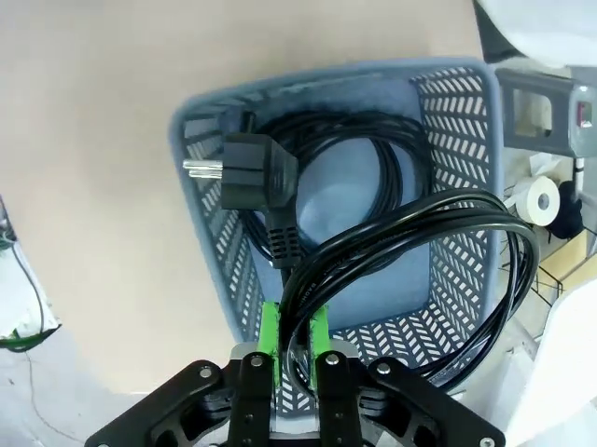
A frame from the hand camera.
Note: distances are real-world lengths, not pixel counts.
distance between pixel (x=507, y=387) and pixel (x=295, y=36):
8 ft
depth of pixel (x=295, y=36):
1 ft
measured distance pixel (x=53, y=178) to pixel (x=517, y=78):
5 ft
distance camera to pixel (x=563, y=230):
4 ft
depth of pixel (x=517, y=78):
3 ft
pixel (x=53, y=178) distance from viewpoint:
1 ft
